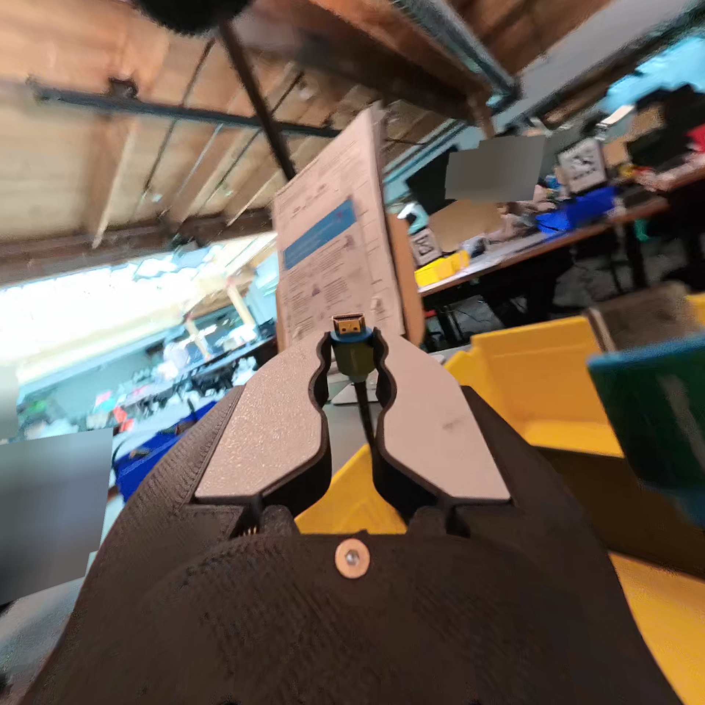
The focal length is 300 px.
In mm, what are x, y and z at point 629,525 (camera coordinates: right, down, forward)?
(150, 94, 160)

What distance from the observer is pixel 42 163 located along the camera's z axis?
313.0 centimetres

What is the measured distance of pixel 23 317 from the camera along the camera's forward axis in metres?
4.624

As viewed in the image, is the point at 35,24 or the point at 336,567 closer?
the point at 336,567

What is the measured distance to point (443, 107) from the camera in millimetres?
4270

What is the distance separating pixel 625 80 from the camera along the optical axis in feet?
15.346

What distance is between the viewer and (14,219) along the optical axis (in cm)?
368.2

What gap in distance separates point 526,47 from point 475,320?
5.333m

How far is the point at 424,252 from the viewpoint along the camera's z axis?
2.667 metres

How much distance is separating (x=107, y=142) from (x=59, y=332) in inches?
138.37

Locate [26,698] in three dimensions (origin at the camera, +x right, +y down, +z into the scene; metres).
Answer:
(-0.044, 0.047, 0.040)

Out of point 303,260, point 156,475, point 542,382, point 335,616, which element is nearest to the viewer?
point 335,616

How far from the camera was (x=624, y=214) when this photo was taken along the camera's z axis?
1.146 m

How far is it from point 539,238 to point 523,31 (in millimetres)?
5552

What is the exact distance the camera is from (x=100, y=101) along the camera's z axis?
230.2cm

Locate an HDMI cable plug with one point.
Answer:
[351,351]

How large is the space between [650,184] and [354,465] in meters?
1.726

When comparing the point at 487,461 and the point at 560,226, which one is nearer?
the point at 487,461
